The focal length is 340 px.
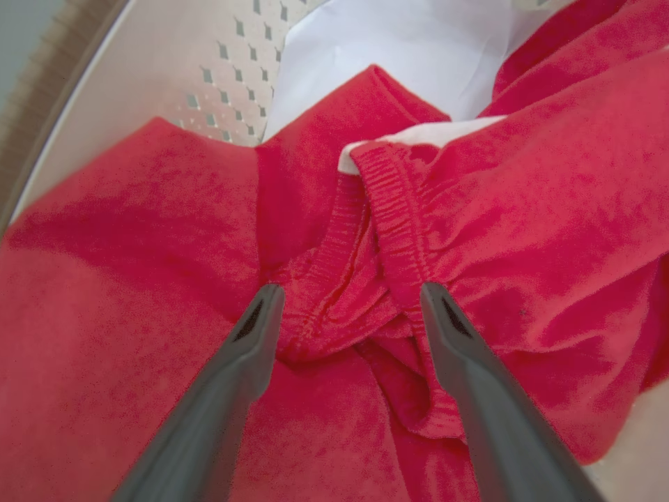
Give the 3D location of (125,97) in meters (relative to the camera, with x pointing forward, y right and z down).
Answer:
(0.128, -0.077, -0.057)

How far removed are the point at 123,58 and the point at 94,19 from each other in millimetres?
14

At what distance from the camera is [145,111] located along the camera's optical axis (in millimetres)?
137

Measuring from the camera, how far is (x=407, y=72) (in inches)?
7.15

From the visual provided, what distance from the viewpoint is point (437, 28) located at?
177mm

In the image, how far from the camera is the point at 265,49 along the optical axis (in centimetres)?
17.9

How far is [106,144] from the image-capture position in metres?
0.128

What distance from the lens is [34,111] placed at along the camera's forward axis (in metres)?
0.107

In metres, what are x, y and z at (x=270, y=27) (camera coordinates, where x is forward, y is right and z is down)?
(0.174, -0.032, -0.113)

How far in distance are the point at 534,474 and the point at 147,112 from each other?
16.5 centimetres

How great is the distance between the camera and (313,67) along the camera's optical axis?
191mm

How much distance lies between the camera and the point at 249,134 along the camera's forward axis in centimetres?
19.3

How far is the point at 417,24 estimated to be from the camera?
0.179m

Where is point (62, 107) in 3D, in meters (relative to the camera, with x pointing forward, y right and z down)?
(0.112, -0.088, -0.047)

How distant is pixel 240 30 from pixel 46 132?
95 millimetres
